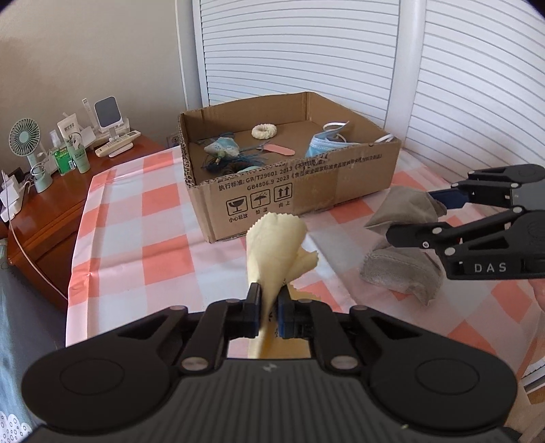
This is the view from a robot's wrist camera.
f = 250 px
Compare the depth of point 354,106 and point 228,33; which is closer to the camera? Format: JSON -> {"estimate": "point 354,106"}
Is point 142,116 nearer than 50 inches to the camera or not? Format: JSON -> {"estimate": true}
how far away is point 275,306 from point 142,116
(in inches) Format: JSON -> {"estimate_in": 37.8}
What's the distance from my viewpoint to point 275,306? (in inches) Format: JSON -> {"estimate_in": 5.1}
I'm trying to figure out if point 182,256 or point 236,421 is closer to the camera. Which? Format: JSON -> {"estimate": "point 236,421"}
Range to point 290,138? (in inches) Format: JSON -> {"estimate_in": 16.2}
